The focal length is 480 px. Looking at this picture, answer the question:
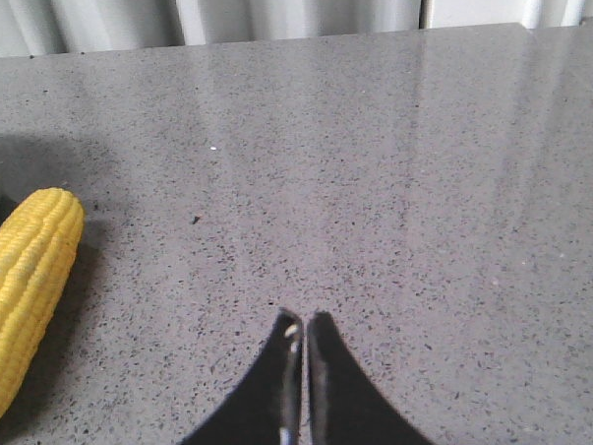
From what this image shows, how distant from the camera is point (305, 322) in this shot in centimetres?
10.6

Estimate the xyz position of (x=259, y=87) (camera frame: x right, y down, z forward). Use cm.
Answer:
(-4.0, -14.3, 51.0)

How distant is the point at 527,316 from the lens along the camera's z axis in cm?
26.2

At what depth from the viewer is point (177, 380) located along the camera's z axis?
24.6cm

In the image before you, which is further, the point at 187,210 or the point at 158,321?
the point at 187,210

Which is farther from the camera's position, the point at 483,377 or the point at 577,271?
the point at 577,271

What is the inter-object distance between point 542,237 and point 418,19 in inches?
16.62

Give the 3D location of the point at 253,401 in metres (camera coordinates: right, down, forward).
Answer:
(-0.007, 0.028, 0.076)

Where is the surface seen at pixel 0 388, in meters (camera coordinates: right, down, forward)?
(-0.131, 0.074, 0.219)

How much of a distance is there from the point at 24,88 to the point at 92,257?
0.325 metres

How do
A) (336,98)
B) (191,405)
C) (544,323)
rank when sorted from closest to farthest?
(191,405)
(544,323)
(336,98)

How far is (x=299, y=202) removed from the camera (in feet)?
1.156

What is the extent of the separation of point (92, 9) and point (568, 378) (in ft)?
2.010

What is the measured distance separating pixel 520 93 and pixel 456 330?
30.5 cm

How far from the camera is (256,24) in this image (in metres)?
0.630

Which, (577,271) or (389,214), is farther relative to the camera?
(389,214)

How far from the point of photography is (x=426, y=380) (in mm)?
237

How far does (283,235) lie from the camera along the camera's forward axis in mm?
325

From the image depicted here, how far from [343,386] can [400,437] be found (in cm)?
1.6

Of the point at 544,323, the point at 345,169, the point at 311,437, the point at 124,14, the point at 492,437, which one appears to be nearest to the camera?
the point at 311,437

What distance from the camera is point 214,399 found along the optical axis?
0.777 feet

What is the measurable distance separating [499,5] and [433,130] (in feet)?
0.982

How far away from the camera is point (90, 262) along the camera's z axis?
1.039ft
